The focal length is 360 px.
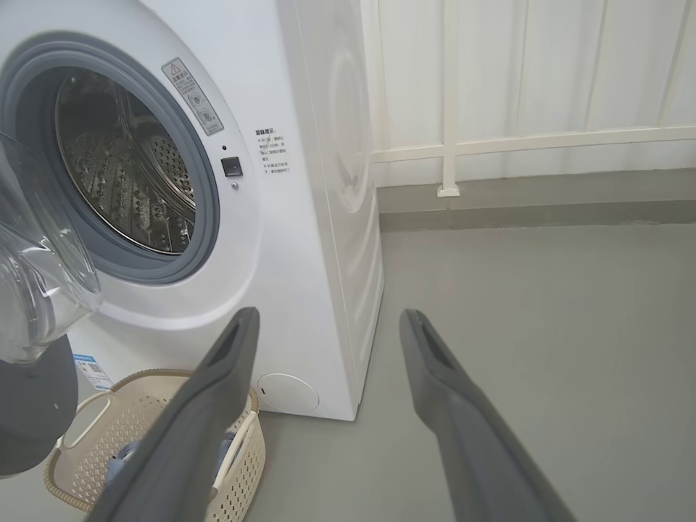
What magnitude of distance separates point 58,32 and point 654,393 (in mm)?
929

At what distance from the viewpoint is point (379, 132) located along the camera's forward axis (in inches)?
42.97

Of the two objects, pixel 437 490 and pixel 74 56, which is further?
pixel 437 490

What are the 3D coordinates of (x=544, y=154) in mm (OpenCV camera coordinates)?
(593, -324, 1117)

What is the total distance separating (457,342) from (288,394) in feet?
1.155

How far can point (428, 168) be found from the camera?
3.798ft

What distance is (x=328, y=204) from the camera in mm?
421

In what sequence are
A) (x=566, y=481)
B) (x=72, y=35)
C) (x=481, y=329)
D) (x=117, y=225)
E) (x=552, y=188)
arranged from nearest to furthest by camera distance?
1. (x=72, y=35)
2. (x=566, y=481)
3. (x=117, y=225)
4. (x=481, y=329)
5. (x=552, y=188)

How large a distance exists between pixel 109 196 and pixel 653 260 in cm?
115.2

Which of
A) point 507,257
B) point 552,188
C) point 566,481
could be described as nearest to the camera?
point 566,481

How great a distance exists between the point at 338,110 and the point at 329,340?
305mm

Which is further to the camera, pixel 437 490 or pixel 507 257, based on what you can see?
pixel 507 257

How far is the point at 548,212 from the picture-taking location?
1034mm

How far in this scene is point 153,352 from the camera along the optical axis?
22.86 inches

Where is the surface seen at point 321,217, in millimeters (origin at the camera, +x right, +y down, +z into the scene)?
(-31, -48, 400)

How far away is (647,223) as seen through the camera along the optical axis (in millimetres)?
987

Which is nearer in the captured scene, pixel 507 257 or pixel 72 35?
pixel 72 35

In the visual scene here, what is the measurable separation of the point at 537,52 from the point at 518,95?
10.7cm

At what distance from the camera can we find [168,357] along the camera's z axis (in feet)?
1.899

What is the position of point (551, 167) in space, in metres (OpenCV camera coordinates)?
(0.622, -0.288, 1.136)

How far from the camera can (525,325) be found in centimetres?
73.3

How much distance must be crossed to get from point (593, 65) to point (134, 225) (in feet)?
3.778

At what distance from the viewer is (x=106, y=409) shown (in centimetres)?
53.3
